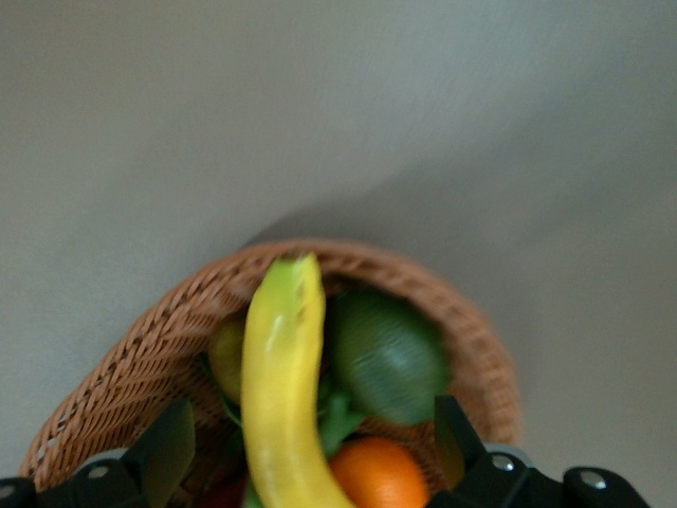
To line up with the basket at pixel (151, 369), should the gripper slide right or left?
left
On which side of the banana at pixel (290, 471) does the gripper appear in the picture, right or left?
right
If the robot picked up the banana at pixel (290, 471), which way would it have to carry it in the image to reach the basket at pixel (151, 369), down or up?
up
